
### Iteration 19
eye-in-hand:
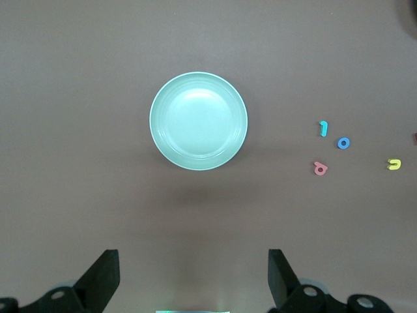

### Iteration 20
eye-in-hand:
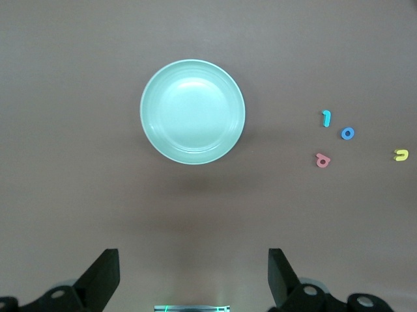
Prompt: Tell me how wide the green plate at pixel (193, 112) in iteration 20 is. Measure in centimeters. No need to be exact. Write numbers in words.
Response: Twenty centimetres

